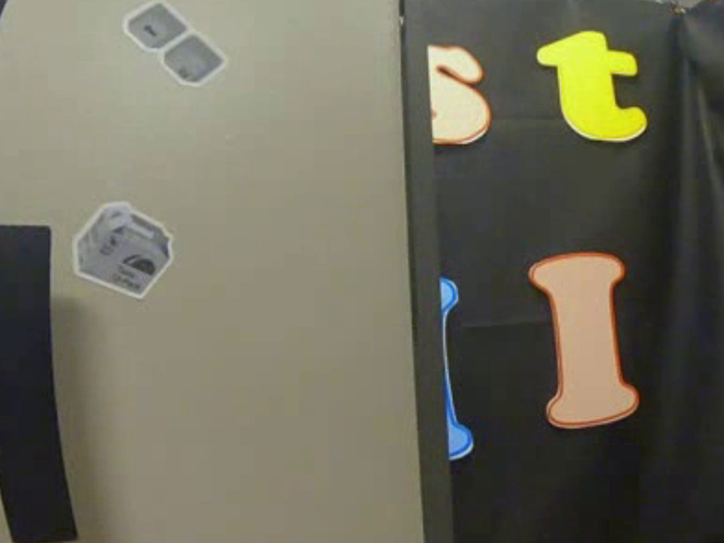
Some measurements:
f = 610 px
Prompt: Quick one: depth of the spot at pixel (477, 259) (cm)?
Response: 93

Prompt: Quick one: depth of the spot at pixel (673, 519) (cm)?
Response: 83

Prompt: Quick one: depth of the spot at pixel (305, 6) (cm)?
Response: 35

Prompt: Quick one: depth of the spot at pixel (348, 87) (cm)?
Response: 35

Prompt: Quick one: depth of the spot at pixel (440, 181) (cm)?
Response: 96

Prompt: Quick one: depth of the spot at pixel (516, 386) (cm)?
Response: 89

Prompt: Where along the depth axis is the spot at pixel (564, 506), counting from the camera (cm)?
Response: 85

Prompt: How far is it from the spot at pixel (673, 519) over to the spot at pixel (305, 6) (cm)?
Response: 101

